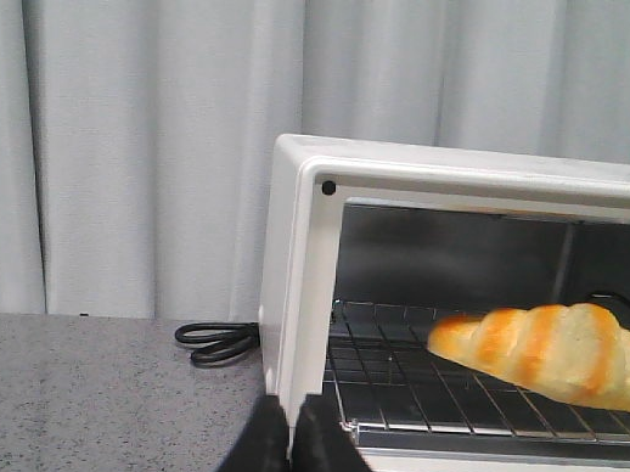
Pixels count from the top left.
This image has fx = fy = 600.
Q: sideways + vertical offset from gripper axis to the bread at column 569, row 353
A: Right 6.5 in; down 3.9 in
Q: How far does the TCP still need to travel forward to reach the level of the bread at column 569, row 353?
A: 8.4 in
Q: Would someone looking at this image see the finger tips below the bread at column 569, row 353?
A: Yes
